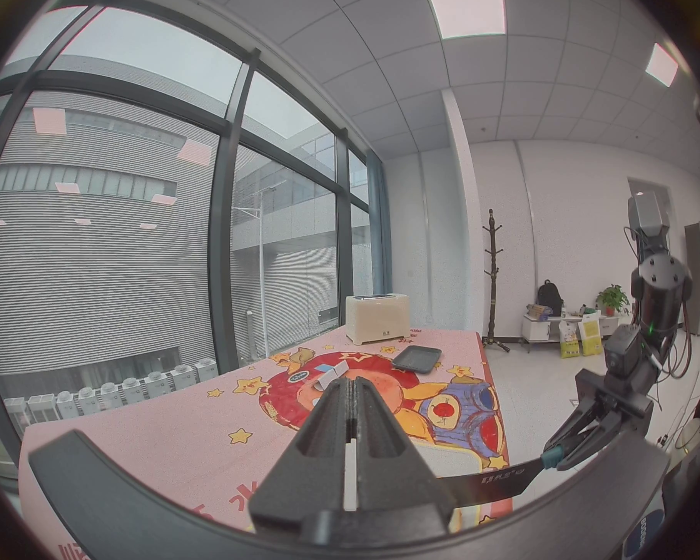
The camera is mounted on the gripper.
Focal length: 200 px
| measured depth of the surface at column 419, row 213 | 9.3 feet |
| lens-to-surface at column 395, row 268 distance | 10.1 feet |
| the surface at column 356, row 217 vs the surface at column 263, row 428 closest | The surface at column 263, row 428 |
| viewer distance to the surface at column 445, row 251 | 8.8 feet |
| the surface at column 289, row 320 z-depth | 5.2 feet |
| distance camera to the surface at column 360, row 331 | 2.2 feet |
